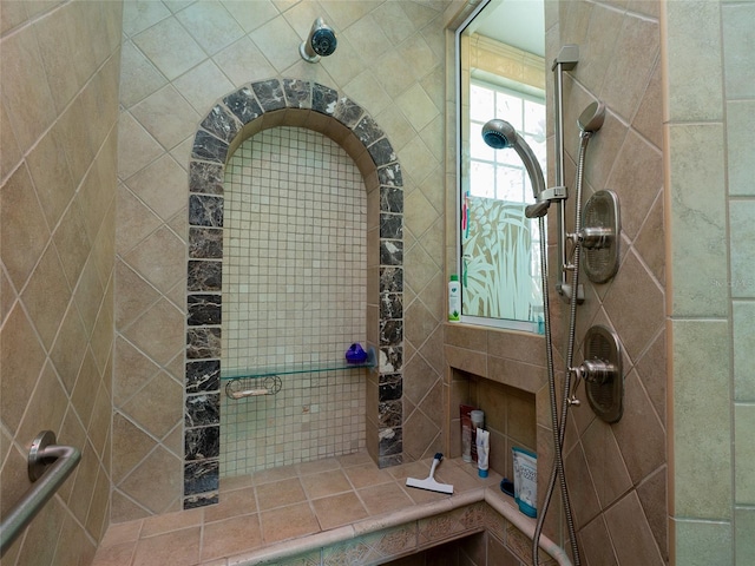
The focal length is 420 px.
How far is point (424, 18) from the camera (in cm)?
145.6
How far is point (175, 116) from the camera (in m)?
1.14
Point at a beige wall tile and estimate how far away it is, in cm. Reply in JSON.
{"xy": [701, 419], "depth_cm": 69.8}
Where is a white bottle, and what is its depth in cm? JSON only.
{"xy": [454, 298], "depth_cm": 141.1}
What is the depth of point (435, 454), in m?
1.37
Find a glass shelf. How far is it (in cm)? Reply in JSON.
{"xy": [299, 368], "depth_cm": 135.8}
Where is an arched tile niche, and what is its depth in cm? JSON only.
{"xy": [209, 260], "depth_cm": 116.0}
